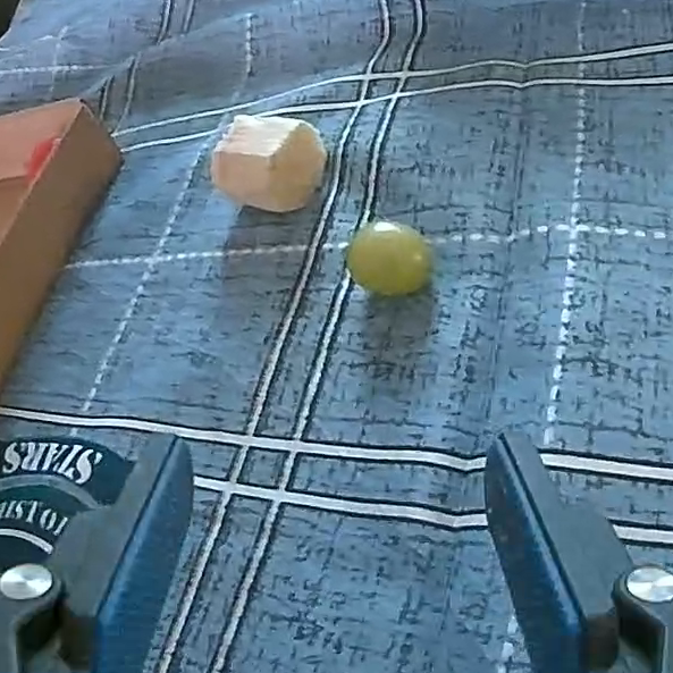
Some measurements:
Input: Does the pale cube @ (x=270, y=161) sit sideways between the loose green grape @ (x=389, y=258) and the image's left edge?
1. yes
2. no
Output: 1
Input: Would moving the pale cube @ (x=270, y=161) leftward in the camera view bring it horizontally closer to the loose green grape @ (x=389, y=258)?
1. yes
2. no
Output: 2
